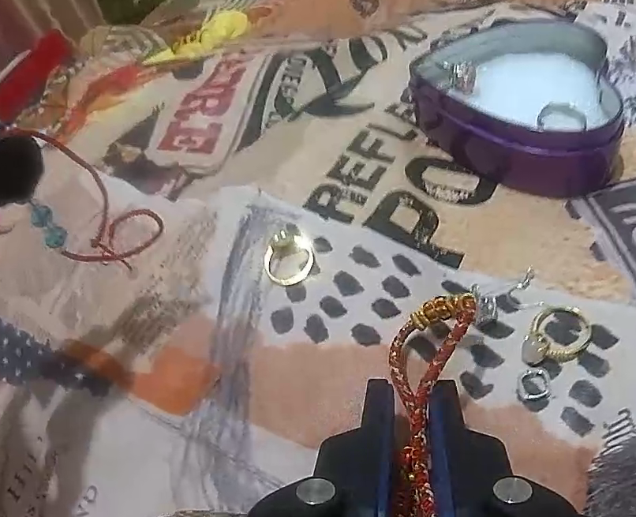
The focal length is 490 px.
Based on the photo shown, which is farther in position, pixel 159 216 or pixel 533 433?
pixel 159 216

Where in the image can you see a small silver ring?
(533,384)

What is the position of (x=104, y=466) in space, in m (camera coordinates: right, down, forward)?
(-0.069, 0.063, 0.133)

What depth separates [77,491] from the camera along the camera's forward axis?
0.425ft

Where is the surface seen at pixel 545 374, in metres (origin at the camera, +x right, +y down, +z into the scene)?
(0.068, 0.035, 0.133)

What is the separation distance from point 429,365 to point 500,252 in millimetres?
59

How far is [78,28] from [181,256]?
181.1cm

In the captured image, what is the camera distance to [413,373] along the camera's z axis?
0.138 meters

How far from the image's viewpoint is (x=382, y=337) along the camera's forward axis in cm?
15.1

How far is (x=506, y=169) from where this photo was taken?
18.6 centimetres

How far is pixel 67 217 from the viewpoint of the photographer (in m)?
0.263

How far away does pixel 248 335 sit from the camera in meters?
0.164

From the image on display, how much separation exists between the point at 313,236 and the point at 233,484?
101mm

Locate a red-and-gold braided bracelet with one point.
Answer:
[430, 347]

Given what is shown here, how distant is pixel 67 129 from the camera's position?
14.82 inches

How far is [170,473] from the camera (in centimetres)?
12.6

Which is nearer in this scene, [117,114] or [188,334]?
[188,334]

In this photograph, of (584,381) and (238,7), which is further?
(238,7)

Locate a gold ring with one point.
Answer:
(289, 257)

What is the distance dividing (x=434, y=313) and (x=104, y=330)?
0.124 metres
